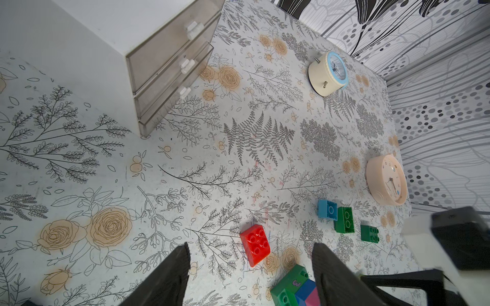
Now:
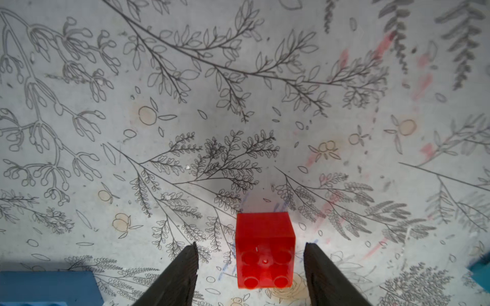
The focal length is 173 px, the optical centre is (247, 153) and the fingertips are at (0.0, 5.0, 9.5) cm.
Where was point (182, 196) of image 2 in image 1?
[217, 237]
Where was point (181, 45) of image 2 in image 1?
[206, 183]
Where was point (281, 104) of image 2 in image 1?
[239, 187]
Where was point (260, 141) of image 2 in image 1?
[237, 201]
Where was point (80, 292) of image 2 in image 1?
out of view
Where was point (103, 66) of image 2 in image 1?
[182, 199]
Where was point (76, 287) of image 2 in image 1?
out of view
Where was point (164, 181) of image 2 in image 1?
[209, 234]
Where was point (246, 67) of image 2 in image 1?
[226, 181]
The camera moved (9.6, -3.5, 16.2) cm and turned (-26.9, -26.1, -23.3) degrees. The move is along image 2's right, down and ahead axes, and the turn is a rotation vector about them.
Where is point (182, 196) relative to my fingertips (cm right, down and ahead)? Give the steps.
Match in image 1: (217, 237)
Lens distortion: small
Without the rotation = (217, 237) rotated by (26.9, 26.1, 23.3) degrees = (283, 150)
Parallax in x = 283 − 182 = 101 px
Pixels from centre = 283 − 247 = 36 px
Depth = (focal length × move right − pixels from centre × move ahead) / parallax = (173 × 9.6 − 36 × 16.2) / 101 = (1660.8 − 583.2) / 101 = 1077.6 / 101 = 10.7 cm
Right of the camera ≈ -4.0 cm
Down from the camera ≈ 2.5 cm
Offset = (right, down, depth) − fingertips = (-4.0, 2.5, 10.7) − (0.0, 5.0, 9.5) = (-4.0, -2.5, 1.2) cm
Would the fingertips close on that exact spot? no
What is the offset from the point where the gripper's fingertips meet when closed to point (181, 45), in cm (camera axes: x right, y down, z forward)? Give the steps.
Match in image 1: (206, 183)
Lens distortion: small
Without the rotation = (206, 183) rotated by (26.9, 26.1, 23.3) degrees = (294, 98)
Parallax in x = 294 − 181 = 113 px
Pixels from centre = 294 − 247 = 47 px
Depth = (focal length × move right − pixels from centre × move ahead) / parallax = (173 × 9.6 − 47 × 16.2) / 113 = (1660.8 − 761.4) / 113 = 899.4 / 113 = 8.0 cm
Right of the camera ≈ -3.1 cm
Down from the camera ≈ -4.7 cm
Offset = (right, down, depth) − fingertips = (-3.1, -4.7, 8.0) − (0.0, 5.0, 9.5) = (-3.1, -9.7, -1.5) cm
Would the fingertips close on that exact spot? no
